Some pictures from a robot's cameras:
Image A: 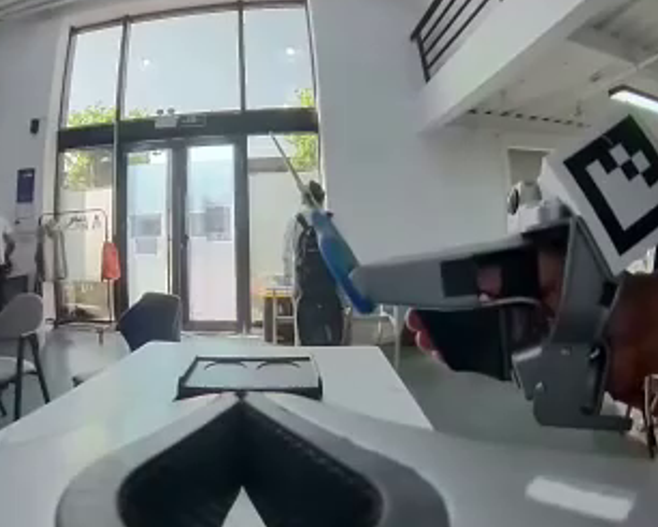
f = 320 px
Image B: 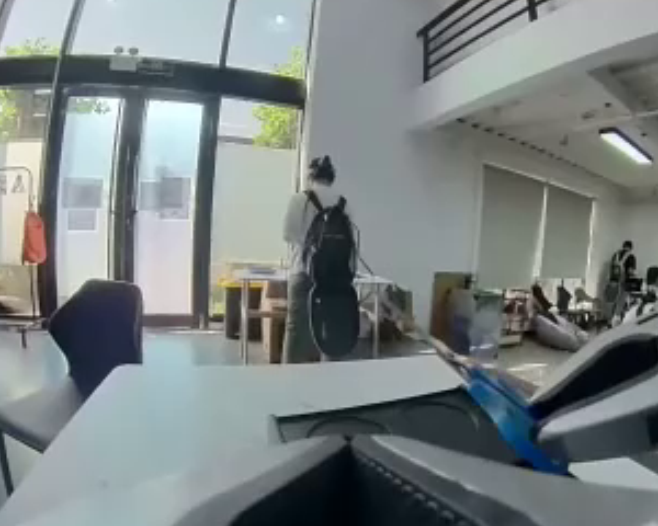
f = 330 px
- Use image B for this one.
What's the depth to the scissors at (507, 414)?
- 0.16 metres
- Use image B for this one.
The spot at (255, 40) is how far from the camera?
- 3.36 metres
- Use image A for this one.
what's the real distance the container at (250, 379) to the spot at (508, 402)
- 2.71 metres
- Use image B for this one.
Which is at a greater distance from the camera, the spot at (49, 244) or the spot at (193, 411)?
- the spot at (49, 244)
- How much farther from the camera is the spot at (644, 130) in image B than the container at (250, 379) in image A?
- 2.12 metres
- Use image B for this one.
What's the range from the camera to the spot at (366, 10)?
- 3.52 metres
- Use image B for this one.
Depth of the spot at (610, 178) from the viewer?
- 4.91 metres
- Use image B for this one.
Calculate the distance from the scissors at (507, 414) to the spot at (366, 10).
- 4.66 metres
